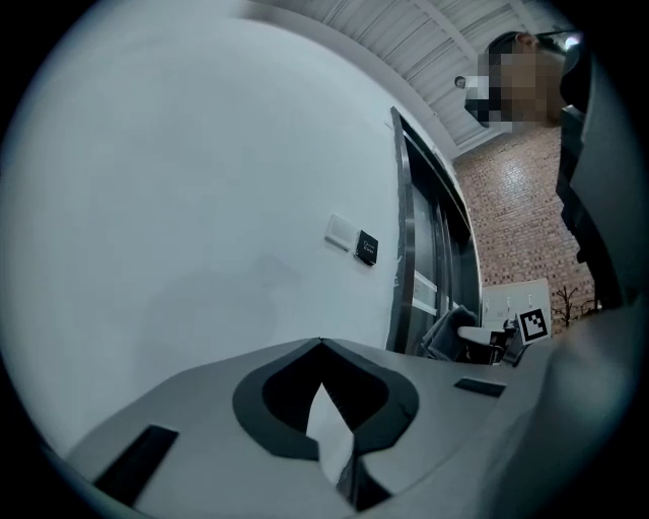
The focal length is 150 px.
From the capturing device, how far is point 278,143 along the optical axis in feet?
1.263

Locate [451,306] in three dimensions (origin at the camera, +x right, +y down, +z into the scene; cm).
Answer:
(104.3, 43.0, 100.4)

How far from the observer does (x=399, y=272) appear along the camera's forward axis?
0.495 meters

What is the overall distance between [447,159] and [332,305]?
449.5cm

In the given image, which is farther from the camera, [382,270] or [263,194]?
[382,270]

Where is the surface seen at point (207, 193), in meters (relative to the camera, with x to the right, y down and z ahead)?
(-0.249, -0.131, 0.268)

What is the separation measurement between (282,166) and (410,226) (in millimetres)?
521

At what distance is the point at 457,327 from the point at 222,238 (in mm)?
515

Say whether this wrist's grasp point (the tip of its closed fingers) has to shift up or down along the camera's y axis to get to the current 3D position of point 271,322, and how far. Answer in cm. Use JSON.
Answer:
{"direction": "down", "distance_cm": 8.3}

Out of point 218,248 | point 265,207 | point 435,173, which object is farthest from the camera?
point 435,173

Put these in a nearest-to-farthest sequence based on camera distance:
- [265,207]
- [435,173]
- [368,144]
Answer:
[265,207] → [368,144] → [435,173]

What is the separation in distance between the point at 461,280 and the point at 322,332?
83.85 inches

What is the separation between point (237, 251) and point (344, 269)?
257mm

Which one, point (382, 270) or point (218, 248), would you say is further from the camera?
point (382, 270)

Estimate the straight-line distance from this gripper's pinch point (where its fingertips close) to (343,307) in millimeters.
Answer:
274

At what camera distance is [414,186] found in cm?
128.6

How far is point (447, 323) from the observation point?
0.854 ft

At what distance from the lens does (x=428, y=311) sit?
0.912 metres

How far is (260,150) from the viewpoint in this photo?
0.350m

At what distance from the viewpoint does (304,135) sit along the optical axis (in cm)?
44.5

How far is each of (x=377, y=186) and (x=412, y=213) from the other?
0.199 m

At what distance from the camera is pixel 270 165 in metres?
0.358

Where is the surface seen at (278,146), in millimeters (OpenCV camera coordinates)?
(-133, -315, 383)

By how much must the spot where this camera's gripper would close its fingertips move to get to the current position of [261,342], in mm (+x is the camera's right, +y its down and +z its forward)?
(-130, 117, 150)

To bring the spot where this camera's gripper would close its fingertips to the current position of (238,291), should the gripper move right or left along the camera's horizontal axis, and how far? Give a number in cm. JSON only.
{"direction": "left", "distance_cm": 17.0}

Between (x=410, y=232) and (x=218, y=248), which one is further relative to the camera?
(x=410, y=232)

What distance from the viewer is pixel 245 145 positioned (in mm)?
332
